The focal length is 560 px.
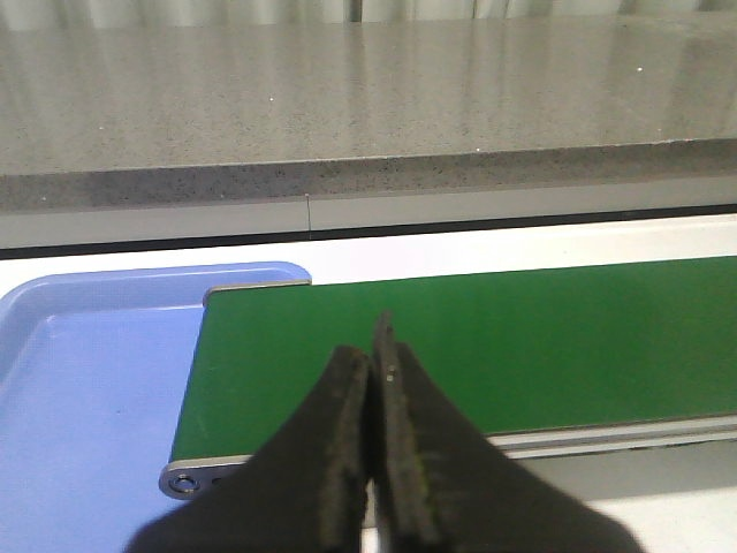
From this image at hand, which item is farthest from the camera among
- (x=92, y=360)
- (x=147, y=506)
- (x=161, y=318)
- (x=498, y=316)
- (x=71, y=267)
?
(x=71, y=267)

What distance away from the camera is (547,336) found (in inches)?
14.97

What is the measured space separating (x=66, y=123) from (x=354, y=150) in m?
0.338

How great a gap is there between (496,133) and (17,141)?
0.513 m

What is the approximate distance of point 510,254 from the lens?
1.912 ft

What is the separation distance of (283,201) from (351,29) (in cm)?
60.3

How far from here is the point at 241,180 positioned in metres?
0.566

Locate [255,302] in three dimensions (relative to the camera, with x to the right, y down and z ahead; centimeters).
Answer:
(-8.4, 3.8, 41.5)

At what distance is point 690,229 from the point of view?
611mm

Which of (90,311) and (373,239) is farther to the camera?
(373,239)

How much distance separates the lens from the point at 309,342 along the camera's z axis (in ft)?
1.245

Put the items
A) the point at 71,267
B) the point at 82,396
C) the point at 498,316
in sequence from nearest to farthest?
1. the point at 498,316
2. the point at 82,396
3. the point at 71,267

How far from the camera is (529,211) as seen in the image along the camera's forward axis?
627 mm

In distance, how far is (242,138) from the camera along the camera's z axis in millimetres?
610

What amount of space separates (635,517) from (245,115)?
0.552 meters

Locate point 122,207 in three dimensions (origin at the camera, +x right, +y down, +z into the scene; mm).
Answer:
(-250, -43, 574)

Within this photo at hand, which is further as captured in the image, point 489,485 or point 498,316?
point 498,316

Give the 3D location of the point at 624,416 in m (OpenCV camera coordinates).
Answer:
(0.146, 0.094, 0.325)

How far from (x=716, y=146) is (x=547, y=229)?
188mm

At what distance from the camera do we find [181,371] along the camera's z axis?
17.62 inches

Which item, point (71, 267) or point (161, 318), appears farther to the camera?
point (71, 267)

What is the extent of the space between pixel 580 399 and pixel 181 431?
23.1cm

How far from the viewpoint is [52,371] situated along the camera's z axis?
450 mm
